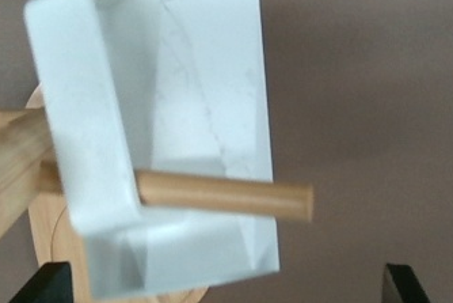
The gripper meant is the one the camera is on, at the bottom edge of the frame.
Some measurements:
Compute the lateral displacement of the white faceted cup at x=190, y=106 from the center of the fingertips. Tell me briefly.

0.01 m left.

